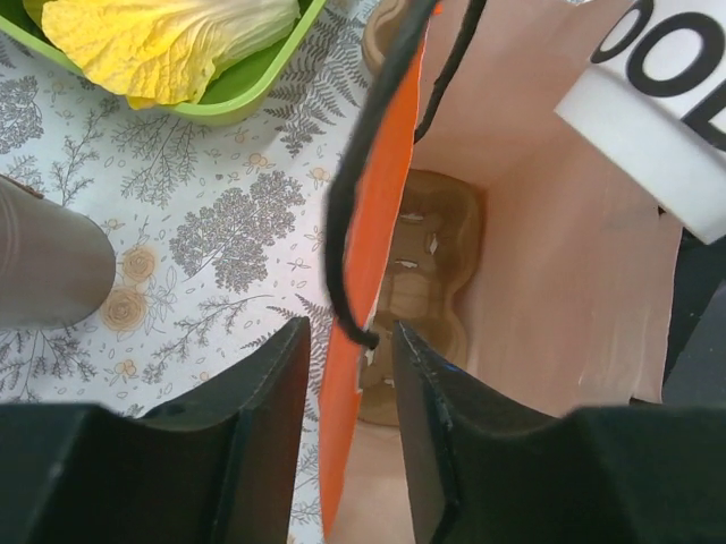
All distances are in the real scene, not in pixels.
* **point (320, 206) ↔ point (642, 154) distance:** 32.6 centimeters
* **sensor-to-point (216, 525) distance:** 6.3 centimeters
* **point (312, 245) camera distance:** 41.4 centimeters
* **point (166, 504) camera distance:** 4.8 centimeters
* **nearer of point (320, 206) and point (280, 384):** Point (280, 384)
* **distance between point (166, 504) and point (280, 384):** 5.0 centimeters
